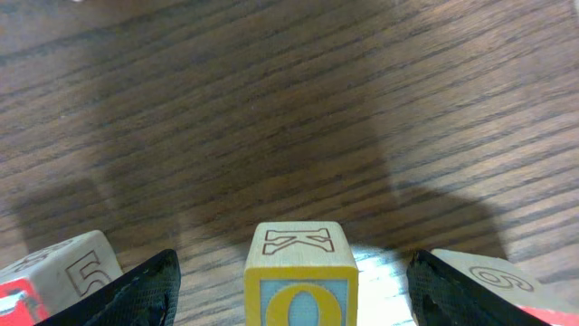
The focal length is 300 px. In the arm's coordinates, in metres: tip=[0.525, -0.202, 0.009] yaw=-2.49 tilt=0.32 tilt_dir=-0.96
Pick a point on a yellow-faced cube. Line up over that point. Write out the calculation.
Yellow-faced cube: pixel (300, 277)
Spot straight below the gripper: (288, 267)
Offset right in the image ≈ 0.002 m
Offset up in the image ≈ 0.008 m (as if seen from straight overhead; perspective puts the point's pixel below the landing spot)
Image right, in the arm's axes = (cos(yaw), sin(yaw)) = (cos(-2.49), sin(-2.49)) = (-0.795, -0.606)
Image up, in the arm's axes = (-sin(yaw), cos(yaw)) = (0.606, -0.795)
Move = offset right × image right + offset up × image up = 0.002 × (-0.795, -0.606) + 0.008 × (0.606, -0.795) = (0.003, -0.008) m
Goal = tip + move = (0.525, -0.202) + (0.003, -0.008) = (0.528, -0.210) m
Distance to move = √(0.003² + (-0.008)²) = 0.009 m
Already lined up (within 0.02 m)? 0.009 < 0.02, so yes
